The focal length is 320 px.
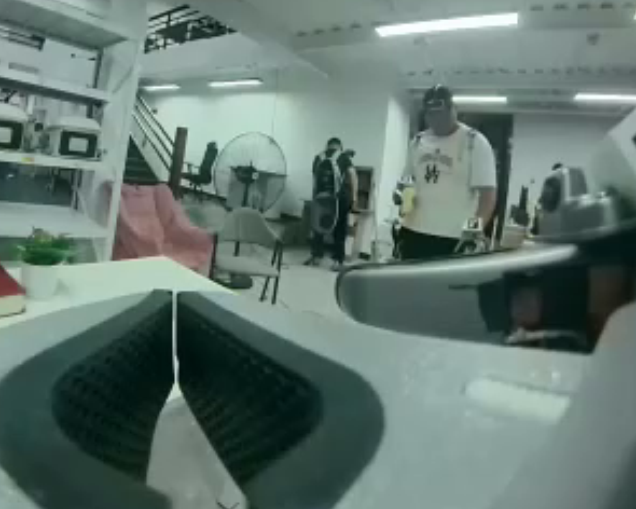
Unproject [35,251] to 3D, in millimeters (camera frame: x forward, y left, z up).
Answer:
(576, 624, -44)

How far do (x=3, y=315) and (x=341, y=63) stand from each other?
5.357 m

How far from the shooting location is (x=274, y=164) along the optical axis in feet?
10.896

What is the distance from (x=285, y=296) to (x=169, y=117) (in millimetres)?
4840

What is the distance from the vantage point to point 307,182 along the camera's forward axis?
5280mm

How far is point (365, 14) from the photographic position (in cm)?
302.8

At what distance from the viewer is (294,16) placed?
3110mm

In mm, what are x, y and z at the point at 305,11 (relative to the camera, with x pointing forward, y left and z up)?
(3007, -69, 2573)

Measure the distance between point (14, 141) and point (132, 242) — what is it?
1044 millimetres

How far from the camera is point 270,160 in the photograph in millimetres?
3307

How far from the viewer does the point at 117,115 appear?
5.571 feet

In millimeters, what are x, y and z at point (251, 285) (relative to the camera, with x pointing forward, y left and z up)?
(3197, 610, -311)

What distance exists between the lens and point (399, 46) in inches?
154.01

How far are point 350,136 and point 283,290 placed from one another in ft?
9.144

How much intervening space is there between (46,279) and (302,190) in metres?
4.872

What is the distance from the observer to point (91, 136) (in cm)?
142.9

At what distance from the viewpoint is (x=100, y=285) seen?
795mm
